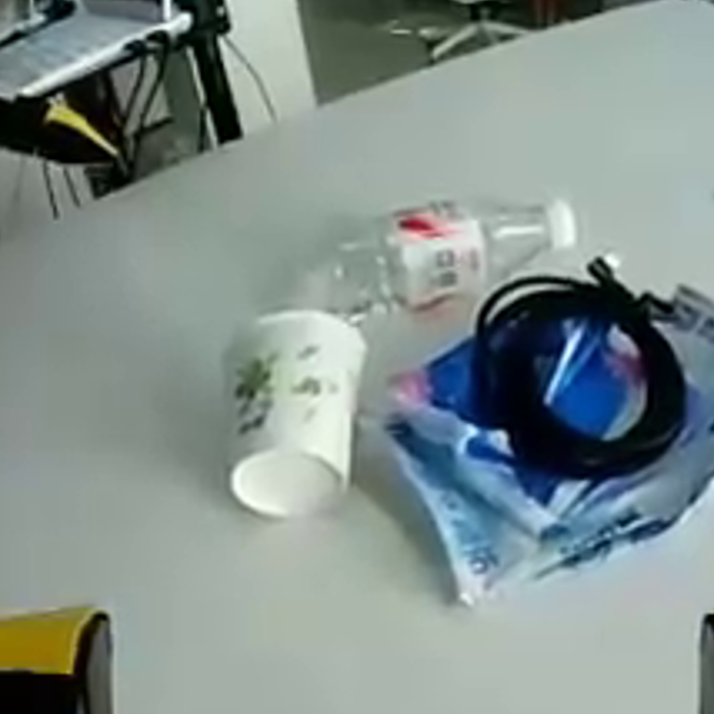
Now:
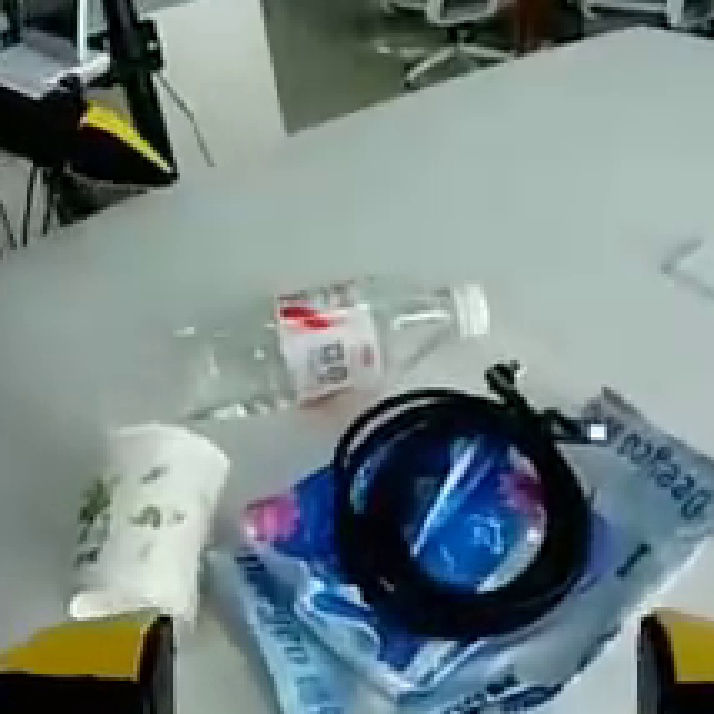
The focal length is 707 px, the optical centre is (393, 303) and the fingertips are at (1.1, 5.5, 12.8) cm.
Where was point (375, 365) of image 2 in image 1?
[480, 271]
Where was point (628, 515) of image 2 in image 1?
out of view
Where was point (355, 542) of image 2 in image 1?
[496, 398]
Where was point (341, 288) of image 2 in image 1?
[448, 205]
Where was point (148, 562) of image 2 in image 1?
[312, 425]
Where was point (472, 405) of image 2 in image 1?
[577, 292]
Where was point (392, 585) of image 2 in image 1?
[531, 432]
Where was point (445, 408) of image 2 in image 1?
[553, 297]
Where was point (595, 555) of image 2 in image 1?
[690, 415]
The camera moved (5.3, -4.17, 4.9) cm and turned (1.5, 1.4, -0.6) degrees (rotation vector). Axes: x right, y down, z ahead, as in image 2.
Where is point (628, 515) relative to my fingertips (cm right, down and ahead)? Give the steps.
In image 1: out of view, so can't triangulate
Depth ≈ 28.7 cm
Right of the camera ≈ 10.3 cm
Down from the camera ≈ 9.3 cm
Offset = (right, down, depth) − fingertips = (10.3, 9.3, 28.7) − (1.1, 5.5, 12.8) = (9.2, 3.8, 15.9) cm
Between the fingers? no
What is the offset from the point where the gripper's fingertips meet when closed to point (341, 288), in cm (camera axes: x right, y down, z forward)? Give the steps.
In image 1: (448, 205)
Lens distortion: small
With the camera's turn undone = (448, 205) rotated by (-1.5, -1.4, 0.6) degrees = (431, 224)
Disparity in x = 431 − 341 = 90 px
Pixels from centre = 431 − 393 = 38 px
Depth = (focal length × move right − pixels from centre × move ahead) ÷ disparity = (707 × 5.3 − 38 × 4.9) ÷ 90 = (3747.1 − 186.2) ÷ 90 = 3560.9 ÷ 90 = 39.6 cm
Right of the camera = (x − centre x) × depth ÷ focal length = (341 − 393) × 39.6 ÷ 707 = -2.9 cm
Down from the camera = (y − centre y) × depth ÷ focal length = (288 − 303) × 39.6 ÷ 707 = -0.8 cm
Offset = (right, down, depth) − fingertips = (-2.9, -0.8, 39.6) − (1.1, 5.5, 12.8) = (-4.0, -6.3, 26.8) cm
Between the fingers? no
